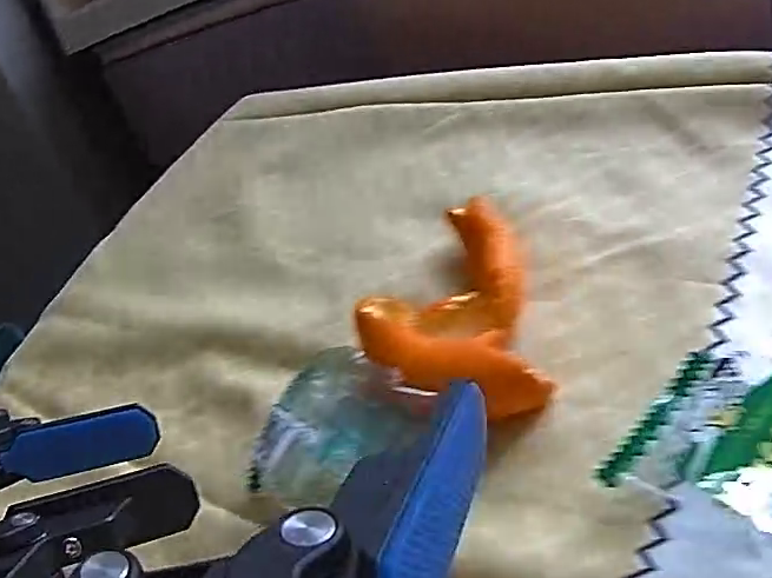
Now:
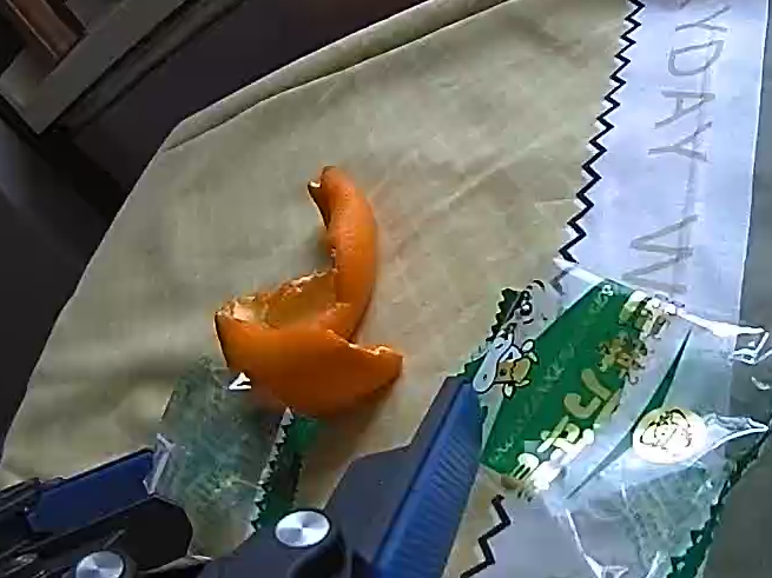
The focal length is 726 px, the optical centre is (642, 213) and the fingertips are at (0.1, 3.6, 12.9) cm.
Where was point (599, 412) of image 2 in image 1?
out of view
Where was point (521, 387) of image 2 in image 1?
[731, 431]
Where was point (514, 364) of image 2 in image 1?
[725, 412]
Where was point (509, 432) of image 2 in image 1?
[716, 465]
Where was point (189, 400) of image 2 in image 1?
[317, 385]
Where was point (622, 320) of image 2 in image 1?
out of view
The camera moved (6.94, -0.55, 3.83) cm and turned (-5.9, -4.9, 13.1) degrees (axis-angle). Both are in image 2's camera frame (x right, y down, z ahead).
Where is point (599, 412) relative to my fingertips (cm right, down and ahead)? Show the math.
Match in image 1: out of view, so can't triangulate
Depth ≈ 13.0 cm
Right of the camera = (x − centre x) × depth / focal length = (599 − 642) × 13.0 / 726 = -0.8 cm
Down from the camera = (y − centre y) × depth / focal length = (412 − 213) × 13.0 / 726 = 3.6 cm
Offset = (right, down, depth) − fingertips = (-0.8, 3.6, 13.0) − (0.1, 3.6, 12.9) = (-0.9, 0.0, 0.1) cm
If I closed now, would that point be between the fingertips? yes
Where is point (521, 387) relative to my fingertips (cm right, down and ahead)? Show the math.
Match in image 1: (731, 431)
Lens distortion: small
With the camera's turn undone = (731, 431) rotated by (5.9, 4.9, -13.1) degrees = (830, 323)
Shift in x = 830 − 521 = 309 px
Pixels from centre = 830 − 642 = 188 px
Depth = (focal length × move right − pixels from centre × move ahead) / shift = (726 × 6.94 − 188 × 3.83) / 309 = (5038.44 − 720.04) / 309 = 4318.4 / 309 = 14.0 cm
Right of the camera ≈ -2.4 cm
Down from the camera ≈ 3.5 cm
Offset = (right, down, depth) − fingertips = (-2.4, 3.5, 14.0) − (0.1, 3.6, 12.9) = (-2.5, -0.1, 1.1) cm
If I closed now, would that point be between the fingertips? maybe
